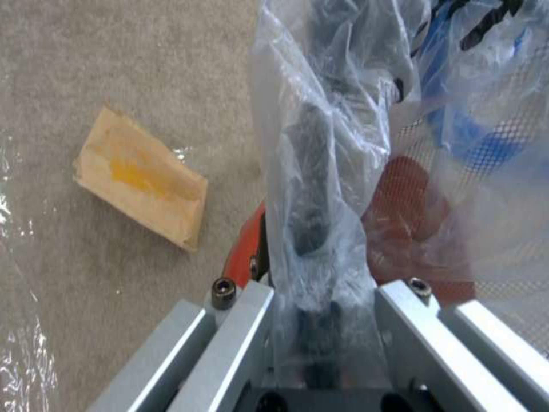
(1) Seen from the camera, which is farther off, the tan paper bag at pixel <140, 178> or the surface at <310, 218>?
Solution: tan paper bag at pixel <140, 178>
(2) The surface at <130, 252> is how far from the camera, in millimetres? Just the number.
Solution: 370
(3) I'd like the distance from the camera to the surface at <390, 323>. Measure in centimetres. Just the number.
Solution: 8.3
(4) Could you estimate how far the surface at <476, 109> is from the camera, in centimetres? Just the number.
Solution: 15.9
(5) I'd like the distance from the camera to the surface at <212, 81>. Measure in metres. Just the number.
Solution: 0.524
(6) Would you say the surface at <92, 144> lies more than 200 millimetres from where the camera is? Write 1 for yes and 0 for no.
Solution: 1
